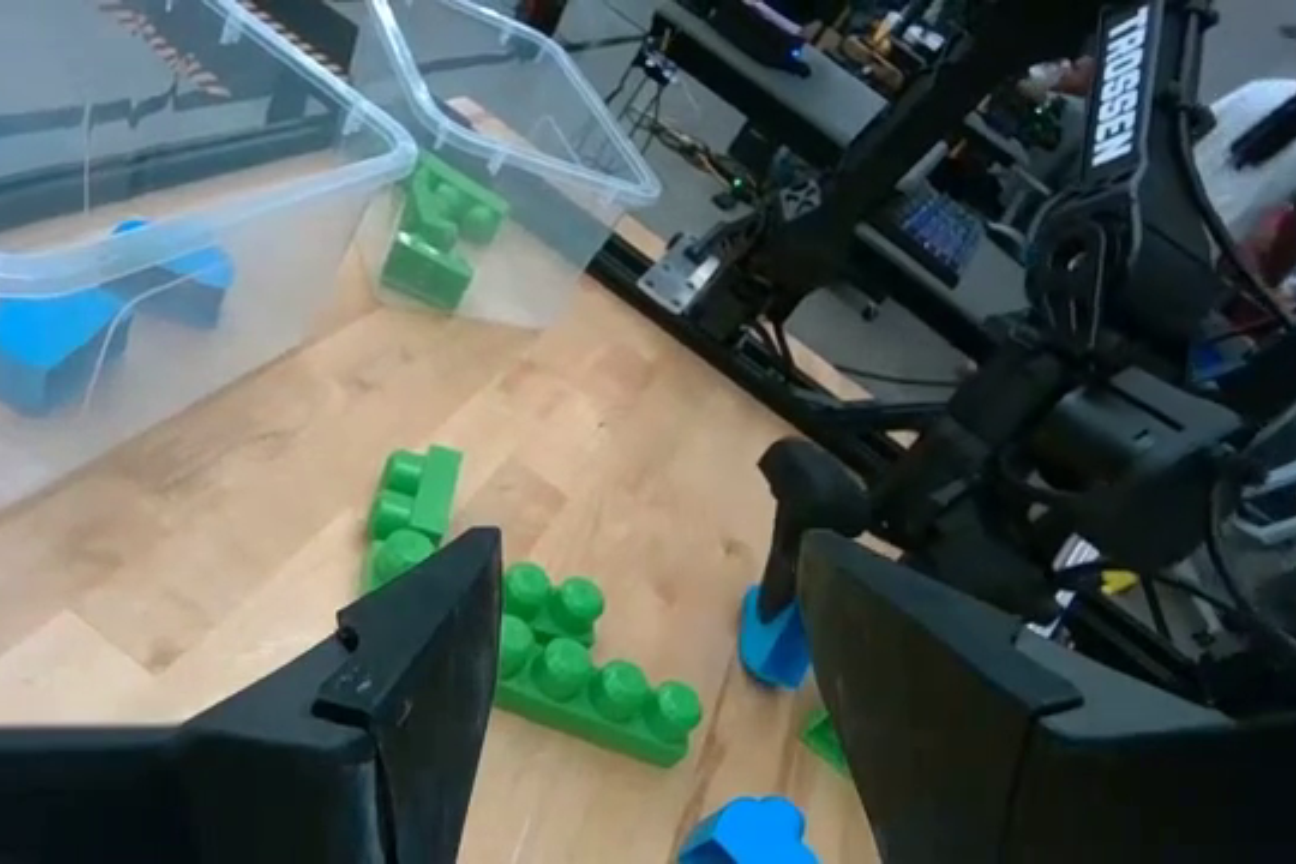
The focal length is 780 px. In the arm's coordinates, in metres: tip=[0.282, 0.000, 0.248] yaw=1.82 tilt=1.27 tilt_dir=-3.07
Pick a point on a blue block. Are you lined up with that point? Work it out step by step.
Blue block: at (752, 831)
Spot straight below the gripper: below the image
Offset right in the image ~ 0.214 m
Offset up in the image ~ 0.094 m
Image right, in the arm's axes = (cos(yaw), sin(yaw)) = (cos(1.82), sin(1.82)) = (-0.247, 0.969)
Image up, in the arm's axes = (-sin(yaw), cos(yaw)) = (-0.969, -0.247)
Move = offset right * image right + offset up * image up = 0.214 * (-0.247, 0.969) + 0.094 * (-0.969, -0.247) = (-0.144, 0.184) m
Goal = tip + move = (0.282, 0.000) + (-0.144, 0.184) = (0.138, 0.184) m
Length of the move = sqrt((-0.144)**2 + 0.184**2) = 0.234 m
Lined up (within 0.02 m)? 0.234 >= 0.02, so no
